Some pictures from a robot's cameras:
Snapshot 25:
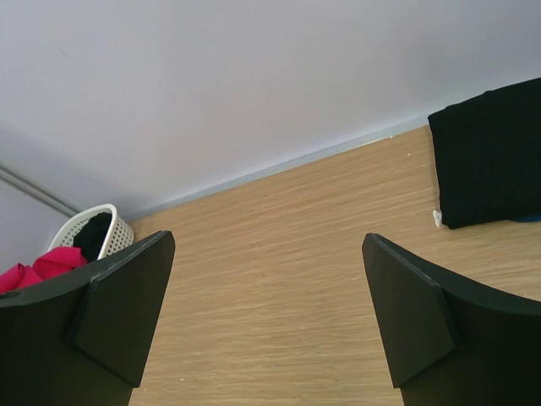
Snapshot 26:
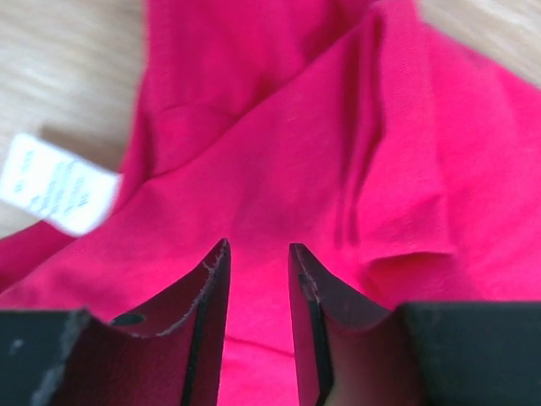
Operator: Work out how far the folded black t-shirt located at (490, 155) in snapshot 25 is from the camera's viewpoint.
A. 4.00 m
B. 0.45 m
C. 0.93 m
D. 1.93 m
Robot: B. 0.45 m
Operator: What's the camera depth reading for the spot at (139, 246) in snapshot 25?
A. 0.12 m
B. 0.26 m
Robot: A. 0.12 m
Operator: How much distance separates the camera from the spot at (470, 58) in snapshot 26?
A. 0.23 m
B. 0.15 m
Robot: B. 0.15 m
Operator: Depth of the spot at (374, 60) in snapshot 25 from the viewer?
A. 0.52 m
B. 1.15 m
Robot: A. 0.52 m
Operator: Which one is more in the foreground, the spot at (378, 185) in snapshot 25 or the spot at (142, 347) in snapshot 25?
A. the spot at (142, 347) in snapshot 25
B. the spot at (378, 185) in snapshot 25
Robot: A. the spot at (142, 347) in snapshot 25
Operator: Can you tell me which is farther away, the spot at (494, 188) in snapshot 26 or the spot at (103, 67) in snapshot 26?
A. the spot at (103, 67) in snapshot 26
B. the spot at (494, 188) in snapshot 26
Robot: B. the spot at (494, 188) in snapshot 26
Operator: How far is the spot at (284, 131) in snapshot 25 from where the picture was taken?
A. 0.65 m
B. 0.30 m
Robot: A. 0.65 m
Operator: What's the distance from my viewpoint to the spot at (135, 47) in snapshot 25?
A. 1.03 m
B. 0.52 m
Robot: B. 0.52 m
